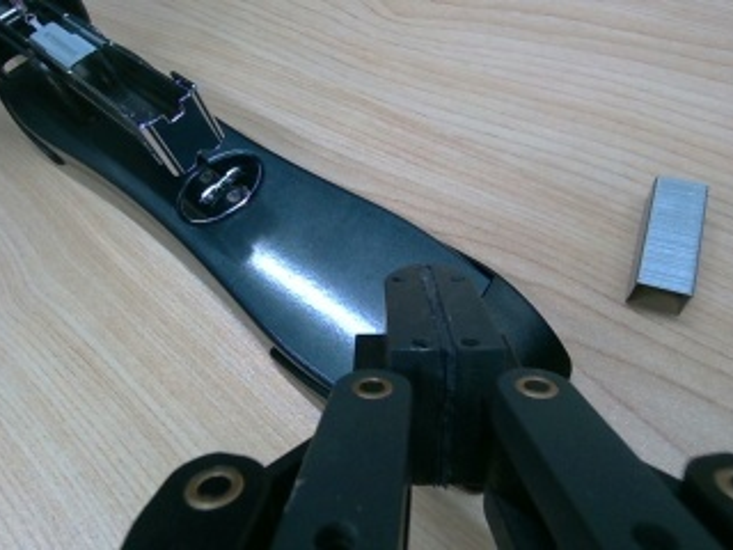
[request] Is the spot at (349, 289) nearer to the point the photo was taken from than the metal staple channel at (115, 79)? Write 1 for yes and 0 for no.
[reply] 1
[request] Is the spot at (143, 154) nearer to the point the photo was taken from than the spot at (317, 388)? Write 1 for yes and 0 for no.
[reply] 0
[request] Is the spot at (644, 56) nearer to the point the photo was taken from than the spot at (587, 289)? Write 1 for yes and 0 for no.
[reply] 0
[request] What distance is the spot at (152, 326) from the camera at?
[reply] ~5.9 in
